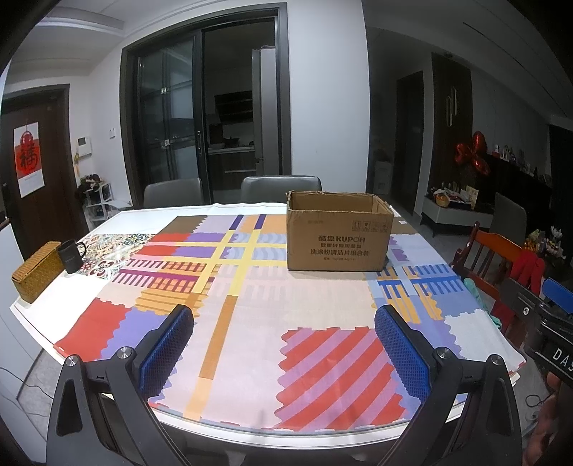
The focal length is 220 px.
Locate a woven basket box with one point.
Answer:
(38, 276)

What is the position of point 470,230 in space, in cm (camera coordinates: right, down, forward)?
(246.9, -17.5, 213.1)

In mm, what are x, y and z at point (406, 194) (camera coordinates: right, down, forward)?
(1869, -754, 2936)

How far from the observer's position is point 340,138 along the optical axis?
1.456 m

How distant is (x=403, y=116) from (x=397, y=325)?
3.832 metres

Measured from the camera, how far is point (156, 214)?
92.0 cm

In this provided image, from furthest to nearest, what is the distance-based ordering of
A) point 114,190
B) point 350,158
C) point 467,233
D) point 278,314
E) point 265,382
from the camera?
point 467,233 → point 114,190 → point 350,158 → point 278,314 → point 265,382

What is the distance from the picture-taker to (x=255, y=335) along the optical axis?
35.3 cm

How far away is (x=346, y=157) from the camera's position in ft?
4.999

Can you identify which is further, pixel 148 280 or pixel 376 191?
pixel 376 191

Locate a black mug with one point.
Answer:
(72, 256)

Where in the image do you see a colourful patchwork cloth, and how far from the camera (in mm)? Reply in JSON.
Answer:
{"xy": [251, 305], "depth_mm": 420}

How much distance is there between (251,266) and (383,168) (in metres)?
3.598

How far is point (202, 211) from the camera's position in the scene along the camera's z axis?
0.911 metres

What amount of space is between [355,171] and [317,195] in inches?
46.91

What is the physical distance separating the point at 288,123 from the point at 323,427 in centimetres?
164.8

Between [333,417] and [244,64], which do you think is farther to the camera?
[244,64]

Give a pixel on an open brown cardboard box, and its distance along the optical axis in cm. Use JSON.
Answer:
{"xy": [338, 232], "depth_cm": 45.3}

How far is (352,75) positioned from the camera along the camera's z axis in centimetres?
120.0

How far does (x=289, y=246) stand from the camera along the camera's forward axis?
0.483 meters

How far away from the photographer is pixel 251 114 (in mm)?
3261
